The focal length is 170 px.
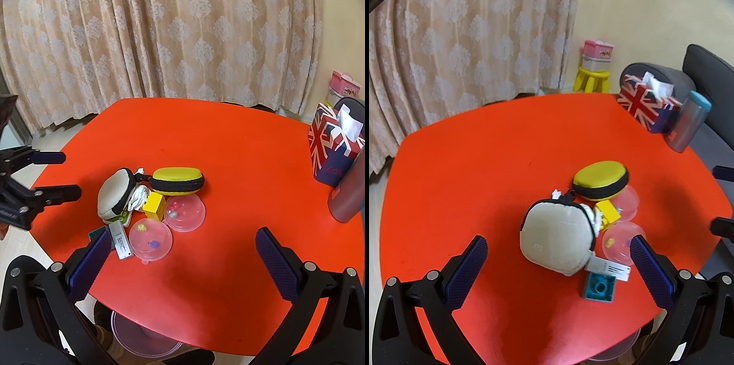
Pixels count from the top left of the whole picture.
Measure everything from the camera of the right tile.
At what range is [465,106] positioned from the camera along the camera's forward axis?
921 mm

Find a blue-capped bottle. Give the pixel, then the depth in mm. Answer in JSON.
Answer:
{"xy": [688, 123], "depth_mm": 289}

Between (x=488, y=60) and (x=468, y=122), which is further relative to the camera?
(x=488, y=60)

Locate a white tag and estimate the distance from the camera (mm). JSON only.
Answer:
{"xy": [609, 268], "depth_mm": 178}

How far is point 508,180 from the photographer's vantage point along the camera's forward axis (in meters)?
0.26

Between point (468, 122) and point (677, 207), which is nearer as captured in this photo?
point (677, 207)

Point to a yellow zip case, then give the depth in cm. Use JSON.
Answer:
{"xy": [601, 179], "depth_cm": 20.7}

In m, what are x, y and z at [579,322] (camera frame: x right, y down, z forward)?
(0.030, 0.159, 0.147)

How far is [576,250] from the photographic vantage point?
170mm

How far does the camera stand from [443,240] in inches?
7.61

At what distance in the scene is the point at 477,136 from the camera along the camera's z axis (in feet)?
1.05

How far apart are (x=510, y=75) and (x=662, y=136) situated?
100.9cm

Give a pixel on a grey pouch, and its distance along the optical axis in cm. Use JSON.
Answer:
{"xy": [557, 238], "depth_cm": 17.9}

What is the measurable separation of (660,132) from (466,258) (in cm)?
48.5

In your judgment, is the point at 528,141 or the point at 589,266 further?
the point at 528,141

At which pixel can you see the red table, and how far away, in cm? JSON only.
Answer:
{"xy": [473, 168], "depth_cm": 27.2}

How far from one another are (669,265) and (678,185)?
0.30 m

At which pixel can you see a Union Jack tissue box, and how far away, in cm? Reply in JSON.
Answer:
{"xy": [647, 103], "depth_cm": 35.4}

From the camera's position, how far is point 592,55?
1091mm

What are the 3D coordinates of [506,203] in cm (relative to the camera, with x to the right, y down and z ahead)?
(-6.4, 2.9, 23.7)

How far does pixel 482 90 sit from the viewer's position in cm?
95.6

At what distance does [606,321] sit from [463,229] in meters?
0.22

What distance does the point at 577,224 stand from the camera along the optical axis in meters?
0.18
